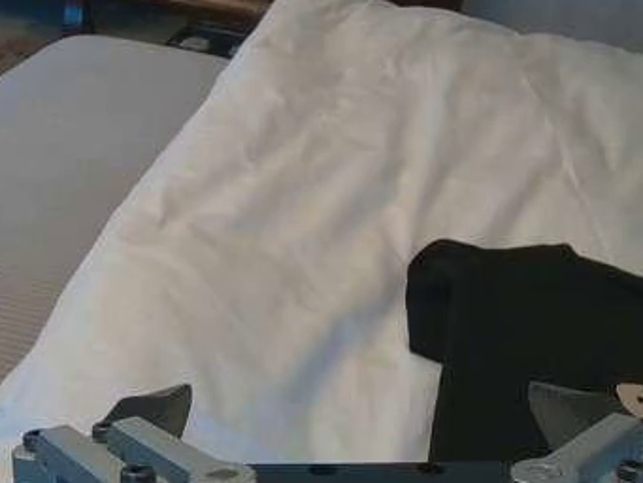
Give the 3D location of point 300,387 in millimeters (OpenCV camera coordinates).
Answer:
(-14, 99, 506)

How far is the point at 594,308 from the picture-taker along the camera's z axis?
0.655 m

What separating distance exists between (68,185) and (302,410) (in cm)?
70.5

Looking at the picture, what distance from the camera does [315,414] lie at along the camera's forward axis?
0.493m

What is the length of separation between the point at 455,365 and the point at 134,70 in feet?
3.907

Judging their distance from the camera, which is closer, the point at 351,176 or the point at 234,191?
the point at 234,191

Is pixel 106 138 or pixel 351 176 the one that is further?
pixel 106 138

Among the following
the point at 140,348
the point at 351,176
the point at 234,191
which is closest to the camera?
the point at 140,348

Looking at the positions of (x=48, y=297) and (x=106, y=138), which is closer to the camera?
(x=48, y=297)

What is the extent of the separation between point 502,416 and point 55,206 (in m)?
0.725

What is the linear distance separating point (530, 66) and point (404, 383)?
38.65 inches

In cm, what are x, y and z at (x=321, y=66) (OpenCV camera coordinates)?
(0.0, -27.6, 117.3)

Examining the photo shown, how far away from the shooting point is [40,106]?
1300mm

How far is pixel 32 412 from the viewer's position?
435 mm

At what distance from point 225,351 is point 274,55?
2.354 feet

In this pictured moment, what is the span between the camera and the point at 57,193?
105.0 centimetres

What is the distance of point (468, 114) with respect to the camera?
1.053 metres

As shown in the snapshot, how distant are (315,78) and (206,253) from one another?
55.9 cm

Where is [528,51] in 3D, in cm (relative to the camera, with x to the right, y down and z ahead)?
(41.6, -38.1, 148.4)

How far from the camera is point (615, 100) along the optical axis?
1.248 meters

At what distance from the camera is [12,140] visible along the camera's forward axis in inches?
45.90

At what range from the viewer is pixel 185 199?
676mm

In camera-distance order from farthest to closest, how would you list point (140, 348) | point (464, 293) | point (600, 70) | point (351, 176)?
point (600, 70), point (351, 176), point (464, 293), point (140, 348)
